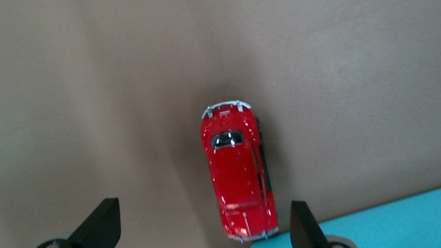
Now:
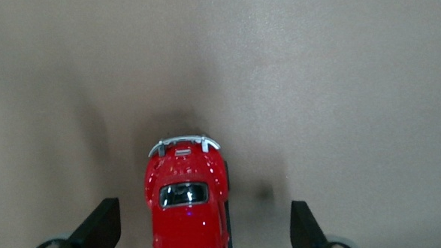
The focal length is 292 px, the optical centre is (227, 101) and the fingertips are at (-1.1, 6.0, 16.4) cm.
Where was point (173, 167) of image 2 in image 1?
[218, 123]
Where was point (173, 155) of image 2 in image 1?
[218, 115]
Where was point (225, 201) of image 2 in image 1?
[259, 144]
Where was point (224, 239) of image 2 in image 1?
[259, 170]
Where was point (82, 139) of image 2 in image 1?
[156, 111]
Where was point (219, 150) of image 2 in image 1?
[251, 109]
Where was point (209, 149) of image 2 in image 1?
[243, 109]
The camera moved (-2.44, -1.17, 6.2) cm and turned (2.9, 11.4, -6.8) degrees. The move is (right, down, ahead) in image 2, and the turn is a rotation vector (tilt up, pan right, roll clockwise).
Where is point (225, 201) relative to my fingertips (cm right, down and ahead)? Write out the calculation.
Same point in image 1: (259, 144)
Lens distortion: small
Corrected for the turn = (259, 144) rotated by (-2.9, -11.4, 6.8) degrees = (195, 159)
Shift in y = 159 - 201 = -42 px
Pixels from centre = 159 - 101 = 58 px
Depth = (focal length × move down - pixels from centre × move ahead) / shift = (292 × (-1.17) - 58 × 6.2) / (-42) = (-341.64 - 359.6) / (-42) = -701.24 / (-42) = 16.7 cm
Right of the camera = (x - centre x) × depth / focal length = (225 - 227) × 16.7 / 292 = -0.1 cm
Down from the camera = (y - centre y) × depth / focal length = (201 - 101) × 16.7 / 292 = 5.7 cm
Offset = (right, down, depth) - fingertips = (-0.1, 5.7, 16.7) - (-1.1, 6.0, 16.4) = (1.0, -0.3, 0.3) cm
Would closing now pinch that exact spot? yes
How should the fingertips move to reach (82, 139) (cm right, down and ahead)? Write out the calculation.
Same point in image 1: (156, 111)
Lens distortion: small
Corrected for the turn = (156, 111) rotated by (-2.9, -11.4, 6.8) degrees = (89, 114)
Shift in y = 114 - 139 = -25 px
Pixels from centre = 114 - 101 = 13 px
Depth = (focal length × move down - pixels from centre × move ahead) / shift = (292 × (-1.17) - 13 × 6.2) / (-25) = (-341.64 - 80.6) / (-25) = -422.24 / (-25) = 16.9 cm
Right of the camera = (x - centre x) × depth / focal length = (82 - 227) × 16.9 / 292 = -8.4 cm
Down from the camera = (y - centre y) × depth / focal length = (139 - 101) × 16.9 / 292 = 2.2 cm
Offset = (right, down, depth) - fingertips = (-8.4, 2.2, 16.9) - (-1.1, 6.0, 16.4) = (-7.3, -3.8, 0.5) cm
Would closing now pinch that exact spot? no
